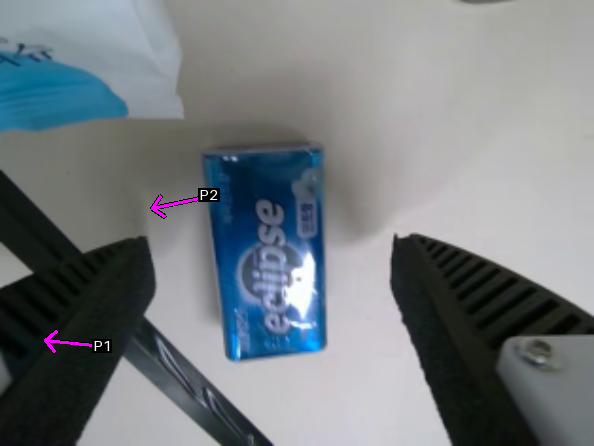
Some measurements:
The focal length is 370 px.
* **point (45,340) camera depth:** 7 cm
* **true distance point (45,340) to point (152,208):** 7 cm
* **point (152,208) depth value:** 13 cm
